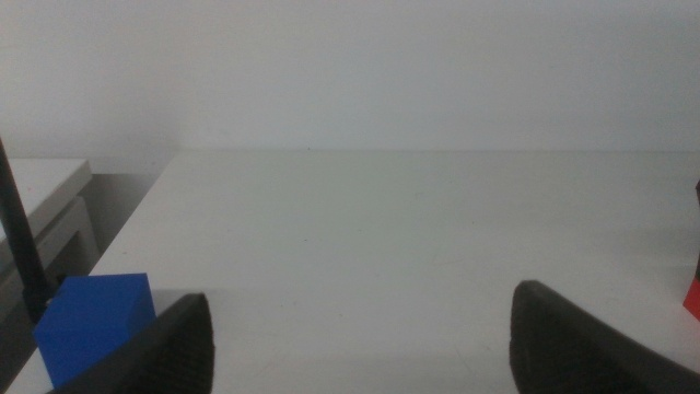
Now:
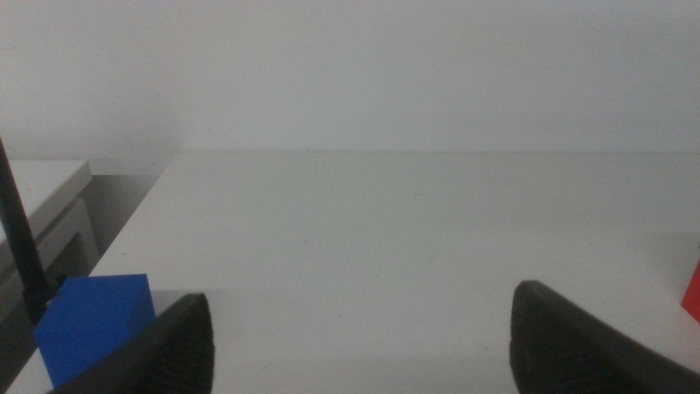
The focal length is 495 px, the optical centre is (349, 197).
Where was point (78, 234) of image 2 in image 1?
[78, 233]
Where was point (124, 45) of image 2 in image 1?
[123, 43]
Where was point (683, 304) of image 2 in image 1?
[685, 303]
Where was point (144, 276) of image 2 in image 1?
[144, 275]
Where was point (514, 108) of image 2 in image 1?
[515, 107]
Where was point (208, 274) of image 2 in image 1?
[208, 273]
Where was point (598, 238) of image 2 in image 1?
[599, 236]
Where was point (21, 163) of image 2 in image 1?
[20, 162]
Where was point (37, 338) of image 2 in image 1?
[37, 337]
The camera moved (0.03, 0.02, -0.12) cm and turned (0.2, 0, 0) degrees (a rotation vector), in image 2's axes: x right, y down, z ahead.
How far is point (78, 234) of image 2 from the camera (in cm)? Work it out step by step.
In image 1: (78, 233)
Lens distortion: small
Corrected for the turn = (78, 233) rotated by (-0.2, 0, 0) degrees = (78, 235)
Parallax in y = 235 - 234 = 1 px, too small to triangulate
Depth ≈ 61.9 cm
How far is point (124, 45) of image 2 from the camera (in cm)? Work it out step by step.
In image 1: (123, 43)
Lens distortion: small
Corrected for the turn = (123, 43) rotated by (-0.2, 0, 0) degrees = (123, 45)
Parallax in x = 123 - 124 = -1 px, too small to triangulate
Depth ≈ 58.1 cm
